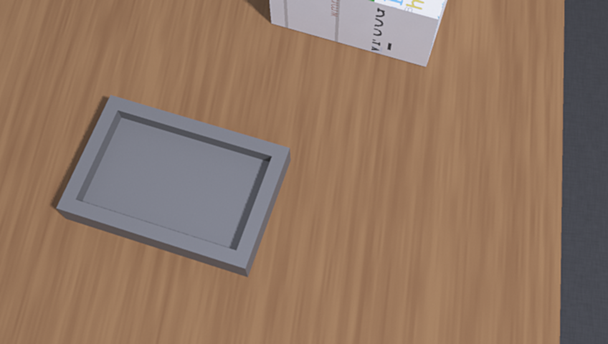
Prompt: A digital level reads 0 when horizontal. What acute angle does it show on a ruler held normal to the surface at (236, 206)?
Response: 90 deg

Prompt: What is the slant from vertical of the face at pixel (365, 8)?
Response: 0 deg

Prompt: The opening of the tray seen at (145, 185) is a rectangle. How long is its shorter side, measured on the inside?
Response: 0.049 meters

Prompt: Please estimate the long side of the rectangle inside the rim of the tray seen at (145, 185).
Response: 0.079 meters

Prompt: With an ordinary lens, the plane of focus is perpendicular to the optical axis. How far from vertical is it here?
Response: 67 deg

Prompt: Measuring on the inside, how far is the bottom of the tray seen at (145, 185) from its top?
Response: 0.008 meters

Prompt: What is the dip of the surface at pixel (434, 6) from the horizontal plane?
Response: 0 deg

